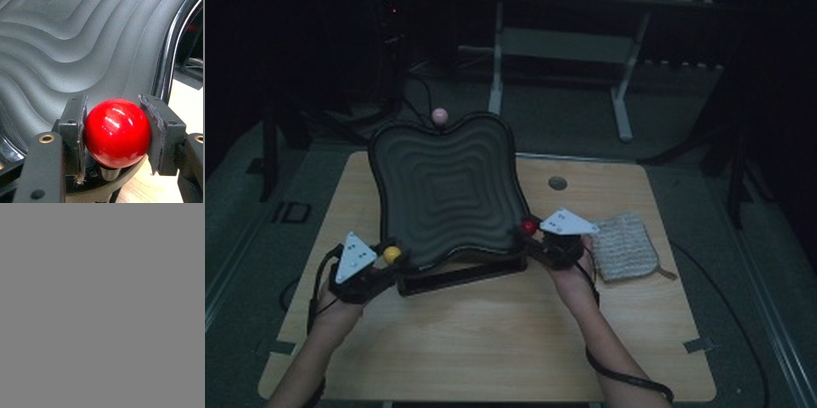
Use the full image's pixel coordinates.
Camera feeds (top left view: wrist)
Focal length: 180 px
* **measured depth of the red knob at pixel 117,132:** 7.8 cm
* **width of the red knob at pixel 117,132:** 3.1 cm
